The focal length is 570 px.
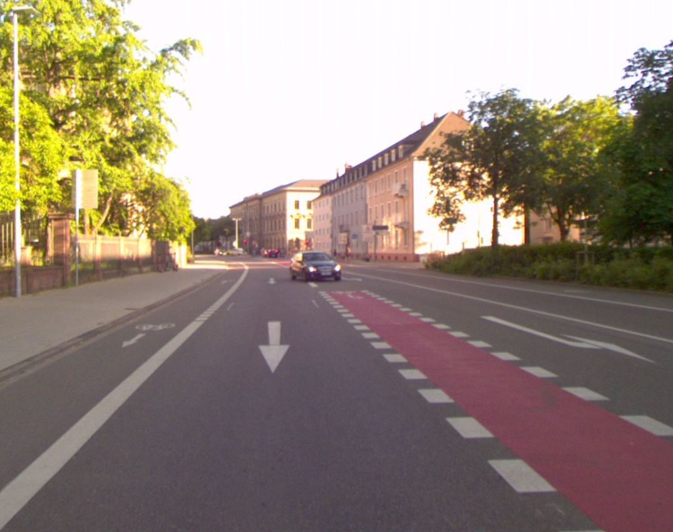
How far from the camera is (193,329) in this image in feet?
38.2

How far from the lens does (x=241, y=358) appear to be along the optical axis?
8477 millimetres

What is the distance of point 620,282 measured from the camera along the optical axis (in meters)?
21.4

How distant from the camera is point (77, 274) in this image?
71.3ft

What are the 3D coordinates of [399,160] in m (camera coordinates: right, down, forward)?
(6.91, -12.28, 66.29)

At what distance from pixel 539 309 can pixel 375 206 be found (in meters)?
61.4

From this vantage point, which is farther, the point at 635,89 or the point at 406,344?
the point at 635,89

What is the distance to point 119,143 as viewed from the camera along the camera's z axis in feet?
90.6

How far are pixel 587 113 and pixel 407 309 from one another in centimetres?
3450

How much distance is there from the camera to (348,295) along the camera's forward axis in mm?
19069

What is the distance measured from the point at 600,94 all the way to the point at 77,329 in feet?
149

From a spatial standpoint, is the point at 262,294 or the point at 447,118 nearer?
the point at 262,294

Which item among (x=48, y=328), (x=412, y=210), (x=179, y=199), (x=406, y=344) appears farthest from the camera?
(x=412, y=210)

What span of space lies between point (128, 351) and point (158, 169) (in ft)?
89.1

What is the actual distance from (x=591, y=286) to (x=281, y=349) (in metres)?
17.8

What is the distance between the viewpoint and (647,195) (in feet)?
94.3

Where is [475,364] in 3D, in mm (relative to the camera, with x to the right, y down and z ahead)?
(1854, 1336, 8057)

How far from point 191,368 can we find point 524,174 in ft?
83.0

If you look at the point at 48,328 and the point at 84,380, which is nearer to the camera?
the point at 84,380

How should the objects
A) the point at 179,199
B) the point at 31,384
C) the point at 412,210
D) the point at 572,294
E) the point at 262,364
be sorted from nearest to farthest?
the point at 31,384, the point at 262,364, the point at 572,294, the point at 179,199, the point at 412,210

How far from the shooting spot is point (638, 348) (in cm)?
931

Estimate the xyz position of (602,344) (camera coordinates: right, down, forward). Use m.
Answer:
(4.20, 1.24, 9.59)

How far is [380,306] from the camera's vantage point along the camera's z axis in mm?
15644
